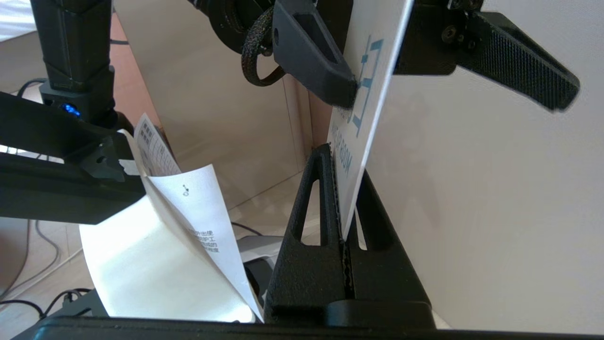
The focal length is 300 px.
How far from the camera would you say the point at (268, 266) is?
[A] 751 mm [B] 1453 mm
A

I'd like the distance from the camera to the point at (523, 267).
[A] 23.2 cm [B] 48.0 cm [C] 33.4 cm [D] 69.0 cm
B

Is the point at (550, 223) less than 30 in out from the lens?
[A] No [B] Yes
B

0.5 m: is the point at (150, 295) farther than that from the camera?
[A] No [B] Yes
A

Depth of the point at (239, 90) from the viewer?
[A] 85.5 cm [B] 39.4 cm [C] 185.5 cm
A

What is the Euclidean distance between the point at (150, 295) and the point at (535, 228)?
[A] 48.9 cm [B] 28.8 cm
A

